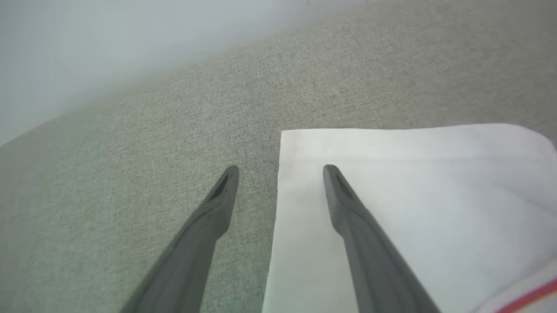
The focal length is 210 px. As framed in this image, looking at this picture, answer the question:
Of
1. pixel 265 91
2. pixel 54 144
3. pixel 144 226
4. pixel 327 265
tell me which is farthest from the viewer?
pixel 54 144

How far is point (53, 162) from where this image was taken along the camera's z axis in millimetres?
149

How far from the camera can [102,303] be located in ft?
0.342

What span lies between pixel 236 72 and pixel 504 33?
0.589ft

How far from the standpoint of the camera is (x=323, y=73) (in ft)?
0.437

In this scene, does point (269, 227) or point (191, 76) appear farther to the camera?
point (191, 76)

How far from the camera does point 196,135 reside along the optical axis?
0.130m

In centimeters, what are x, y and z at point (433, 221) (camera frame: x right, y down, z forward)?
(6.9, 2.5, 9.2)

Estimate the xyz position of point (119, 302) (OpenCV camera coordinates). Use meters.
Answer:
(-0.082, 0.070, 0.103)

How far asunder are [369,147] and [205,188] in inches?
3.57

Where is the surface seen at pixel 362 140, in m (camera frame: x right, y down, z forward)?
(0.045, -0.014, 0.112)

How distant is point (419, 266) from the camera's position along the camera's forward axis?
8.6 centimetres

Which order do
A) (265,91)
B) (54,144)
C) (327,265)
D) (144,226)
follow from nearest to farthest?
(327,265) → (144,226) → (265,91) → (54,144)

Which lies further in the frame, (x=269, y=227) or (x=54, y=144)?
(x=54, y=144)

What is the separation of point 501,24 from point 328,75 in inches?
4.90

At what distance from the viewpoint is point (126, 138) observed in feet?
0.464

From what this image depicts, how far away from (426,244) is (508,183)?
0.051 metres

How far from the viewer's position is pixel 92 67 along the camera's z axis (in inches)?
10.76

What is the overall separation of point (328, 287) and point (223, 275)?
0.158ft

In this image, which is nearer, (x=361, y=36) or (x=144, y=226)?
(x=144, y=226)

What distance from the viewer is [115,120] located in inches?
5.97

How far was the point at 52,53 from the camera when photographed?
0.241 meters

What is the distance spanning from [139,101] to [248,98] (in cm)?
8.9
